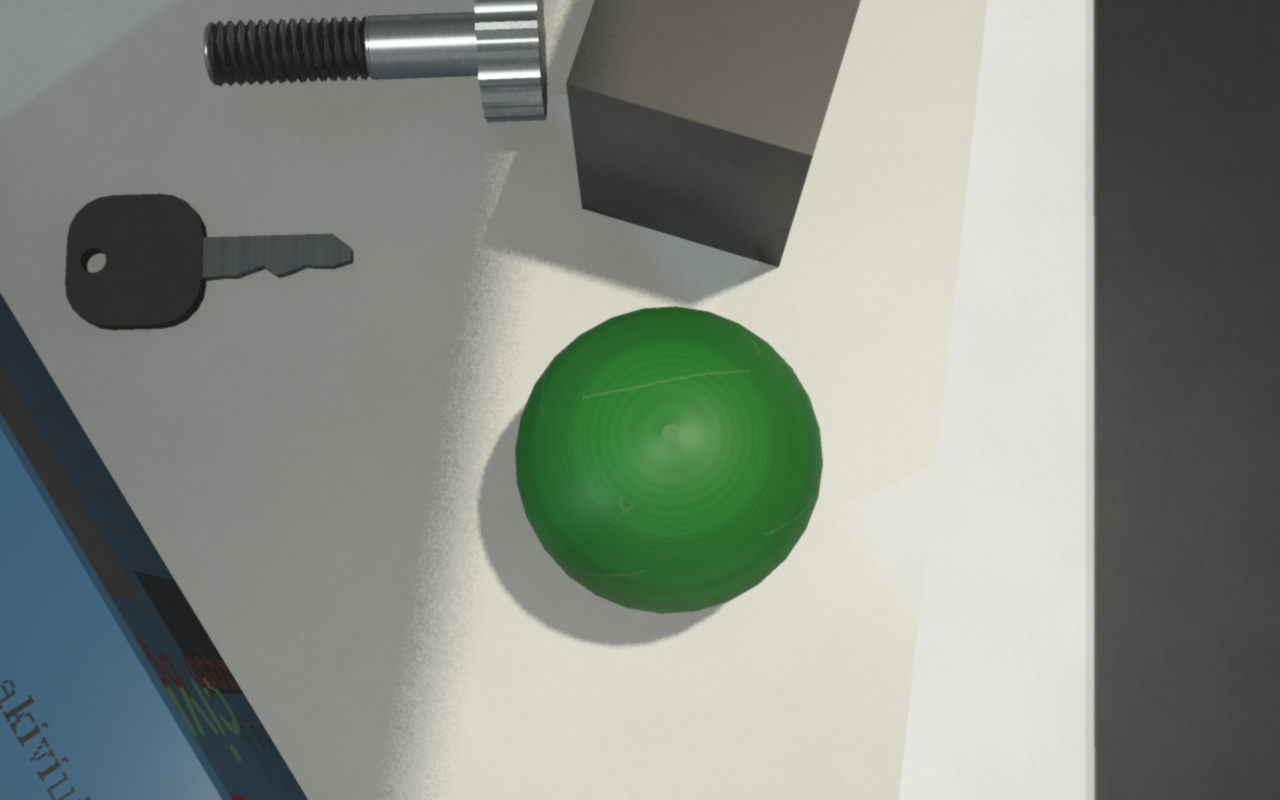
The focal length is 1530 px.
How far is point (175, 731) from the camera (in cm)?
19.0
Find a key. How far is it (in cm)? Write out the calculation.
Pixel: (170, 260)
Edges: (66, 262), (352, 262)
Apparent size = 352 − 66 = 286 px
True size ≈ 4.5 cm
Distance = focal length × true size ÷ apparent size = 1530 × 4.5 ÷ 286 = 24.1 cm
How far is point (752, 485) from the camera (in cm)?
19.6
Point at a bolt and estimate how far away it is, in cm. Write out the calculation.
Pixel: (397, 52)
Edges: (205, 61), (546, 61)
Apparent size = 546 − 205 = 341 px
True size ≈ 5.3 cm
Distance = focal length × true size ÷ apparent size = 1530 × 5.3 ÷ 341 = 23.8 cm
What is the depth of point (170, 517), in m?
0.235
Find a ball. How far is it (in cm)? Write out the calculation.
Pixel: (668, 459)
Edges: (565, 348), (772, 571)
Apparent size = √((772 − 565)² + (571 − 348)²) = 304 px
True size ≈ 4.1 cm
Distance = focal length × true size ÷ apparent size = 1530 × 4.1 ÷ 304 = 20.6 cm
